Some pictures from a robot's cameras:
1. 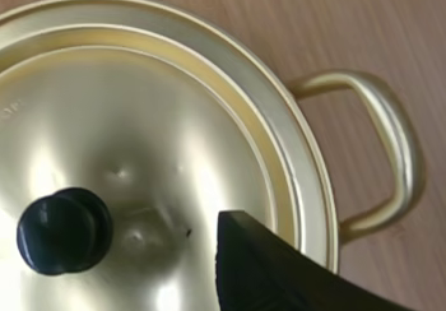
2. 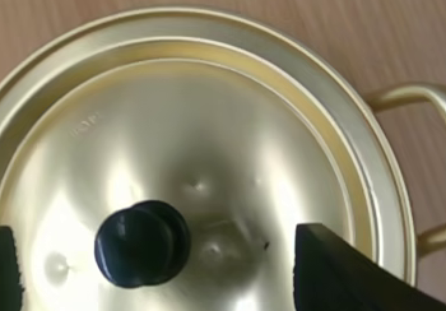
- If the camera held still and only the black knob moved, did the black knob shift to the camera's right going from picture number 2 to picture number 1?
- no
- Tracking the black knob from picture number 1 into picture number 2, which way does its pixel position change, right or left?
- right
